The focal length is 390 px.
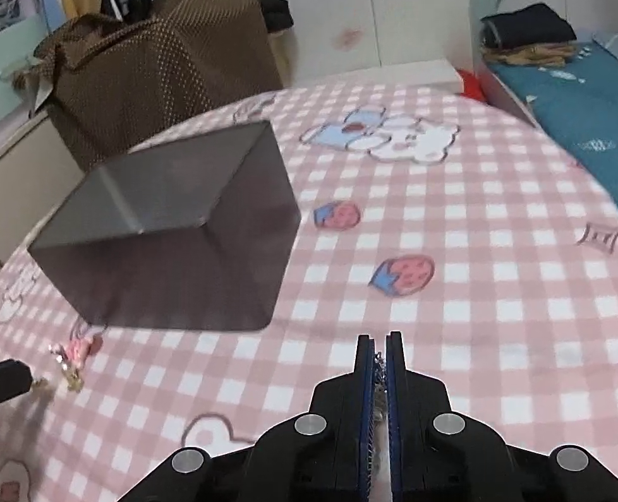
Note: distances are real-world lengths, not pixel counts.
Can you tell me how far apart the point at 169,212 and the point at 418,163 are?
0.582 feet

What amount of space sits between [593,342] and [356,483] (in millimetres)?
130

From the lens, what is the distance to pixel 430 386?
0.09 m

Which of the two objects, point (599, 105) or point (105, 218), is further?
point (599, 105)

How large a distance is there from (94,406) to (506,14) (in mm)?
1539

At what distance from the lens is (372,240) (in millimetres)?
219

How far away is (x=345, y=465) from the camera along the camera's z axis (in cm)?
7.0

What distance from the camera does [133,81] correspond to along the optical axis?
816 mm

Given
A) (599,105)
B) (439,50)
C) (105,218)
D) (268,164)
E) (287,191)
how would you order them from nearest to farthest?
(105,218) → (268,164) → (287,191) → (599,105) → (439,50)

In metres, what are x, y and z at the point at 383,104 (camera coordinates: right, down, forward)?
(0.069, -0.143, 0.357)

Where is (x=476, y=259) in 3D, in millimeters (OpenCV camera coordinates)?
(85, 4, 187)

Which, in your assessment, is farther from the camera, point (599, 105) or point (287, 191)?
point (599, 105)

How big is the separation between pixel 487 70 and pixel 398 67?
362 millimetres

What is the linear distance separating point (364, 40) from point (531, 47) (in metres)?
0.66

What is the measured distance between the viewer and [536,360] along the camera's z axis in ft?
0.45

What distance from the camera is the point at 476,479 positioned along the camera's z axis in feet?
0.19

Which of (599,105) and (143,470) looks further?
(599,105)

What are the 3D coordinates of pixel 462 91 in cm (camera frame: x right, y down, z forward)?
(50.2, -54.8, 117.7)

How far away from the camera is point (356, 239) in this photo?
0.732 feet

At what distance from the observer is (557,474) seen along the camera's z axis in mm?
53

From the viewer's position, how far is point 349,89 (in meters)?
0.41

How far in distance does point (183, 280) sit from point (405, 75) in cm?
138.4

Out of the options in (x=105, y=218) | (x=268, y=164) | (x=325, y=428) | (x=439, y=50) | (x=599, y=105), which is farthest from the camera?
(x=439, y=50)
